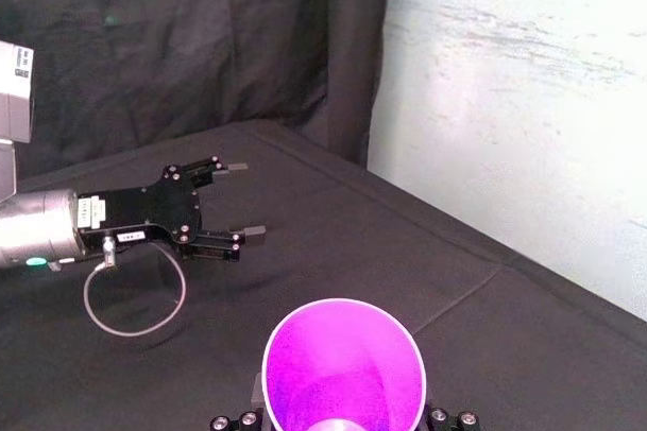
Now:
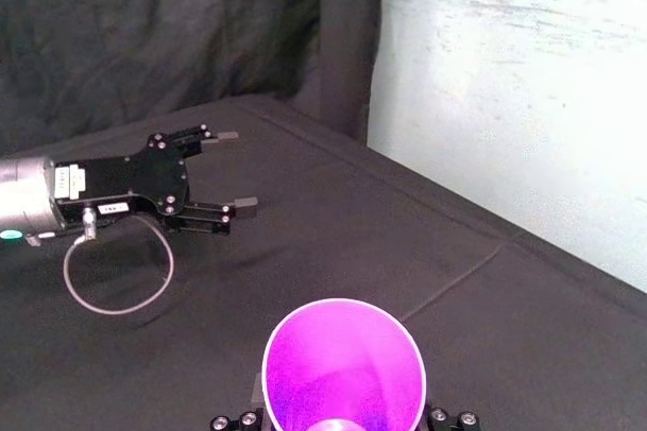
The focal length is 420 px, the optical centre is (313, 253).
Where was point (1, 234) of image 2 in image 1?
[28, 261]
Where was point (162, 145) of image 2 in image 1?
[176, 177]
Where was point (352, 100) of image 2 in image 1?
[354, 125]
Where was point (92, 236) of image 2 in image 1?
[112, 263]
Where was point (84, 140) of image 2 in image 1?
[97, 165]
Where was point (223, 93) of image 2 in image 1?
[231, 119]
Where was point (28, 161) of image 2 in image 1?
[54, 194]
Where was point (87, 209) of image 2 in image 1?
[107, 238]
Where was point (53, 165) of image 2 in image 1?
[76, 196]
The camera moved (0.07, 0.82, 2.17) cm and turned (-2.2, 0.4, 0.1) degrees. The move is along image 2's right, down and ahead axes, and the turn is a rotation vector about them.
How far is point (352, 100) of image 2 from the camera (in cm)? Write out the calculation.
In image 1: (354, 125)
Lens distortion: small
Without the rotation = (354, 125) rotated by (2.2, -0.4, -0.1) degrees = (351, 107)
Disparity in y = 107 - 100 = 7 px, too small to triangulate
Estimated depth: about 82.0 cm
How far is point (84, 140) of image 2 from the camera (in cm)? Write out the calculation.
In image 1: (97, 165)
Lens distortion: small
Without the rotation = (97, 165) rotated by (2.2, -0.4, -0.1) degrees = (91, 148)
Disparity in y = 148 - 140 = 8 px, too small to triangulate
Estimated depth: about 68.2 cm
